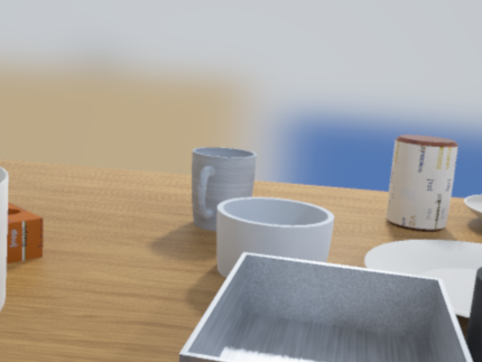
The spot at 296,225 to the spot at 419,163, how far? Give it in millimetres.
~282 millimeters
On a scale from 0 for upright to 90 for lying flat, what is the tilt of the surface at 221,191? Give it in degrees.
~3°
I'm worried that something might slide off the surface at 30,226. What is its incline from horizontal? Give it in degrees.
~90°
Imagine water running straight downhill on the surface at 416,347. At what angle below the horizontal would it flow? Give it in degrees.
~0°
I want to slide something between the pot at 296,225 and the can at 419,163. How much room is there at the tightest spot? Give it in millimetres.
~200 millimeters
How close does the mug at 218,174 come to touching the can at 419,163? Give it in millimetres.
~182 millimeters
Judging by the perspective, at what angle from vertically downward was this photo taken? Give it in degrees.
~79°
